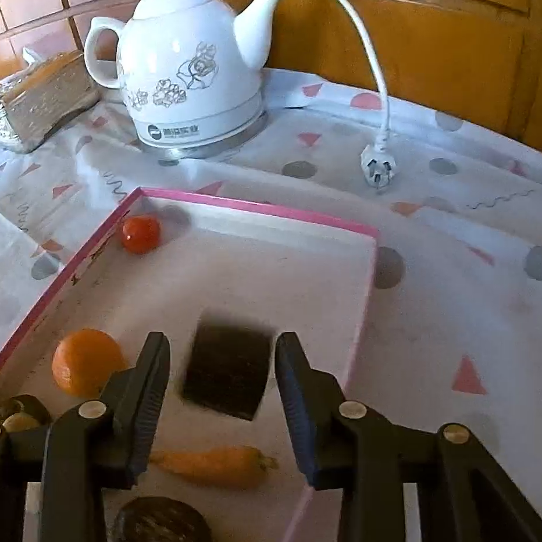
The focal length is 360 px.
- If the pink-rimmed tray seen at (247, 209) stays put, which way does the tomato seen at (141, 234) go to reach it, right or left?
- right
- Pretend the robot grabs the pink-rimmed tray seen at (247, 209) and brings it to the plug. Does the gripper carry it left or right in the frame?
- right
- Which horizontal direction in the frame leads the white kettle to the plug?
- right
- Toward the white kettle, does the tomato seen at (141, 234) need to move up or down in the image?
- up
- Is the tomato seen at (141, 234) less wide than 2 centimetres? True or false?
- false
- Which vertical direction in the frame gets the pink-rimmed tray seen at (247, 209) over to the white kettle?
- up
